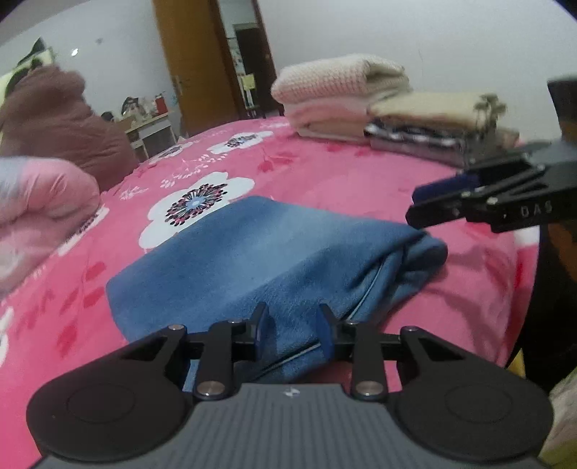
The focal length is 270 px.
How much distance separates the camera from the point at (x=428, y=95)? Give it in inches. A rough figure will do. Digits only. 19
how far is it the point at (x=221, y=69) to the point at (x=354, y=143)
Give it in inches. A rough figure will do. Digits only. 93
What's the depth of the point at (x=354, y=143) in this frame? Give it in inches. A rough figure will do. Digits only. 24
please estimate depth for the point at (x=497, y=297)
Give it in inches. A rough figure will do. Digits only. 7
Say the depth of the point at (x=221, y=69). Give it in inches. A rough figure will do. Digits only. 87
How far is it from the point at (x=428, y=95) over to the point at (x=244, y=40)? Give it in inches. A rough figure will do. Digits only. 171
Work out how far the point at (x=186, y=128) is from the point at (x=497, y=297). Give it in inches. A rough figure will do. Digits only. 94
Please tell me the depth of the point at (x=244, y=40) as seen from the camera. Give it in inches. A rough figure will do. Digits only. 134
